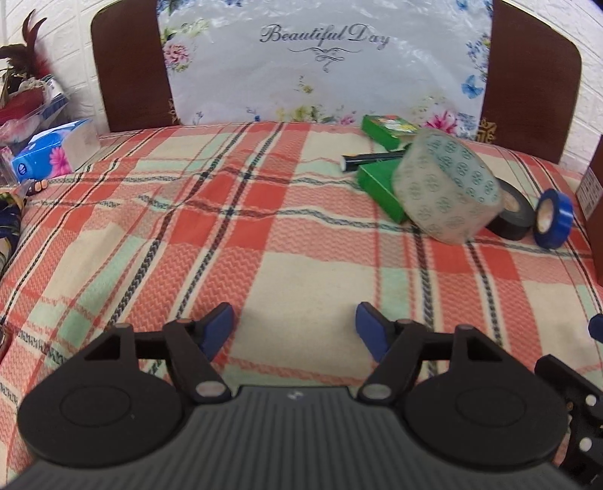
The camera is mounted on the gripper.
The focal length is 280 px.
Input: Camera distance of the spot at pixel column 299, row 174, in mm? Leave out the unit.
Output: 249
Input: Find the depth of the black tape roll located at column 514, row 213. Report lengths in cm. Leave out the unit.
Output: 19.1
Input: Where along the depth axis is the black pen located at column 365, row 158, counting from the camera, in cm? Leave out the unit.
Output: 24.5
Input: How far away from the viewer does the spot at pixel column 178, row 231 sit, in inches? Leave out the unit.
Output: 7.9
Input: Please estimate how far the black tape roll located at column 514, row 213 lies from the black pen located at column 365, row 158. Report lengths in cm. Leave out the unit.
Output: 14.9
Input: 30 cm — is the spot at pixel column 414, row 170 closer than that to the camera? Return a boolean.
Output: True
